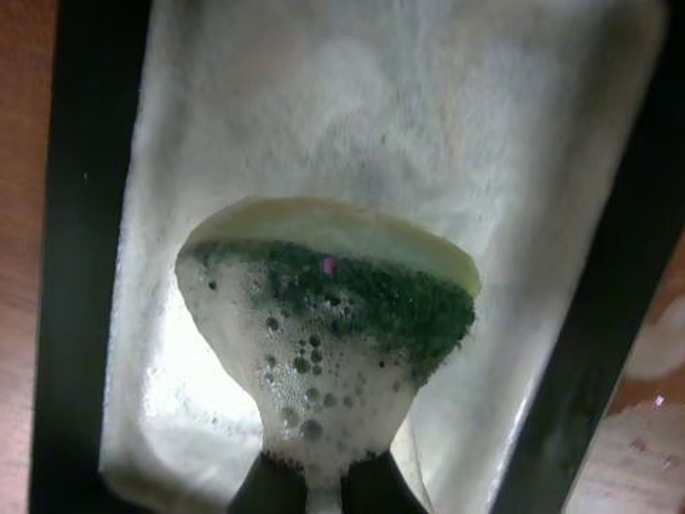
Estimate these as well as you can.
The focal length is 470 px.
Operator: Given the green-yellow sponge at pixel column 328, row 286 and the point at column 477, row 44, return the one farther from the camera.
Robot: The point at column 477, row 44.
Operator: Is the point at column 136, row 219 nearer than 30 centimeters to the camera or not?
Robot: Yes.
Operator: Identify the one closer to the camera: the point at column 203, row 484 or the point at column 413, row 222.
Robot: The point at column 413, row 222.
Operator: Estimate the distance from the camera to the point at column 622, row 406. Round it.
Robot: 18 centimeters.
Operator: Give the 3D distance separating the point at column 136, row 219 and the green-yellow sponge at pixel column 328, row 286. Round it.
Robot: 15 centimeters.
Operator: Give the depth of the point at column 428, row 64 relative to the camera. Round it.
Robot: 16 centimeters.
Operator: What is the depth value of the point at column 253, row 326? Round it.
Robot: 7 centimeters.
